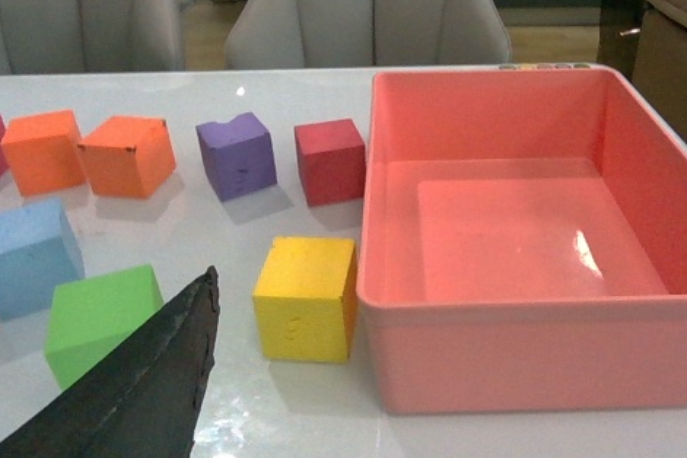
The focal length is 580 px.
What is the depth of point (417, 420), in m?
0.367
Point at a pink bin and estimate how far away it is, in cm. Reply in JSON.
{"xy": [544, 231], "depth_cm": 52.4}
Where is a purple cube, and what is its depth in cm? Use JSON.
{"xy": [237, 152], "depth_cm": 55.5}
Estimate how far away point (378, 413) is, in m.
0.372
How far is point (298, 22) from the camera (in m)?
1.021
